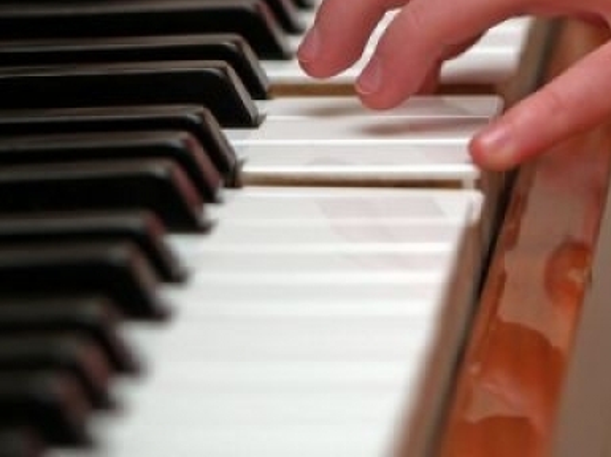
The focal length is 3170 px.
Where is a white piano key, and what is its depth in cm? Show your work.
Position in the image: (364, 142)
Opposite edges: (234, 145), (497, 113)
Size in the image = sqrt((497 - 234)^2 + (145 - 113)^2) = 265 px
Real size ≈ 5.3 cm
Distance = focal length * real size / size in the image = 3170 * 5.3 / 265 = 63.4 cm
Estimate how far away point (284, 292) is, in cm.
57.8
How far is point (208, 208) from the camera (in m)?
0.607
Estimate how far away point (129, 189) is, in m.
0.594
